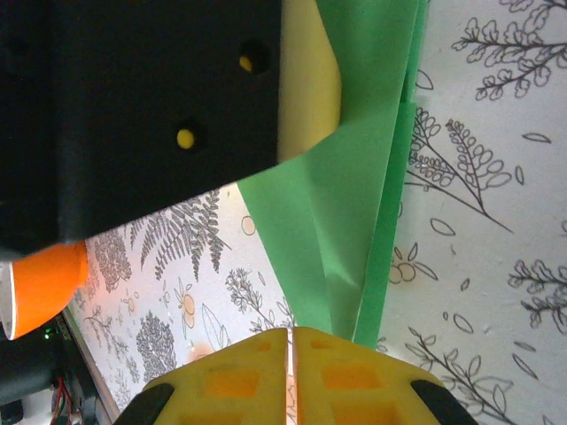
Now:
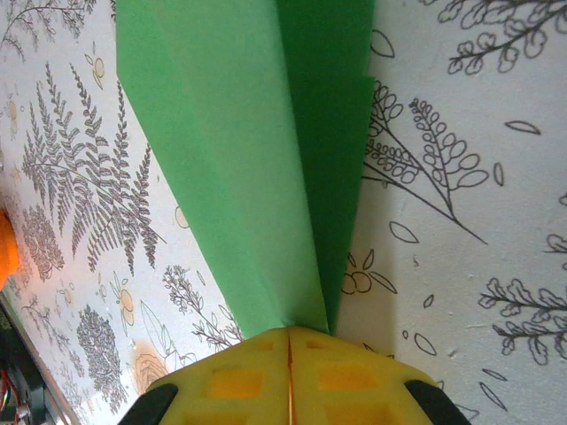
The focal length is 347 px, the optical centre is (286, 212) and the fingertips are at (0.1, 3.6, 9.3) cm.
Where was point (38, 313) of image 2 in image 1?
[100, 323]
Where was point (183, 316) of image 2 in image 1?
[242, 315]
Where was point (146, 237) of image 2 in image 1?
[213, 245]
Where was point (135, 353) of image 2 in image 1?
[192, 355]
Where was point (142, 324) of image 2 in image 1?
[201, 326]
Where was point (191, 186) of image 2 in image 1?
[260, 197]
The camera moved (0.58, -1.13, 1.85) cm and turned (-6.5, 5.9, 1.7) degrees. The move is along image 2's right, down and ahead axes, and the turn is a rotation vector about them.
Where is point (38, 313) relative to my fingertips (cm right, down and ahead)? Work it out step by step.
Match in image 1: (100, 323)
Lens distortion: small
Corrected for the turn = (100, 323) rotated by (6.5, -5.9, -1.7) degrees = (61, 292)
Parallax in x = 61 - 38 = 23 px
Pixels from centre = 61 - 286 = -225 px
Depth = (focal length * move right - pixels from centre * move ahead) / parallax = (347 * 0.58 - (-225) * 1.85) / 23 = (201.26 - (-416.25)) / 23 = 617.51 / 23 = 26.8 cm
Right of the camera ~ -19.4 cm
Down from the camera ~ 8.0 cm
From the fingertips = (right, down, depth) - fingertips = (-19.4, 8.0, 26.8) - (0.1, 3.6, 9.3) = (-19.5, 4.4, 17.5) cm
Between the fingers? no
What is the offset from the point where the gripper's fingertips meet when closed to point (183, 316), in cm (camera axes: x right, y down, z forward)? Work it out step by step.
Match in image 1: (242, 315)
Lens distortion: small
Corrected for the turn = (242, 315) rotated by (6.5, -5.9, -1.7) degrees = (209, 277)
Parallax in y = 277 - 316 = -39 px
Pixels from centre = 277 - 212 = 65 px
Depth = (focal length * move down - pixels from centre * move ahead) / parallax = (347 * (-1.13) - 65 * 1.85) / (-39) = (-392.11 - 120.25) / (-39) = -512.36 / (-39) = 13.1 cm
Right of the camera = (x - centre x) * depth / focal length = (183 - 286) * 13.1 / 347 = -3.9 cm
Down from the camera = (y - centre y) * depth / focal length = (316 - 212) * 13.1 / 347 = 3.9 cm
From the fingertips = (right, down, depth) - fingertips = (-3.9, 3.9, 13.1) - (0.1, 3.6, 9.3) = (-4.0, 0.3, 3.8) cm
Between the fingers? no
